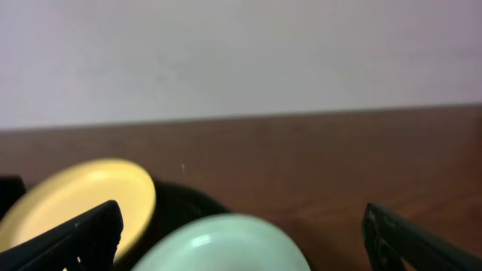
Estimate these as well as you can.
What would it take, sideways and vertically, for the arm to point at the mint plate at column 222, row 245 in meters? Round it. Left 0.02 m, then down 0.15 m
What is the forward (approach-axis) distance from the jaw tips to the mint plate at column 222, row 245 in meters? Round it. 0.12 m
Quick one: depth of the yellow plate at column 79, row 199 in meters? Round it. 0.35 m
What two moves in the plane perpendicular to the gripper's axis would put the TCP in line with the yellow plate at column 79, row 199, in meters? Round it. Left 0.23 m, then down 0.16 m
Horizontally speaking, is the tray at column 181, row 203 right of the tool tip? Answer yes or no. No
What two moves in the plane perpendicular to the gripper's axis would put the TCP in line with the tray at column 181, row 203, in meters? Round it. Left 0.08 m, then down 0.17 m
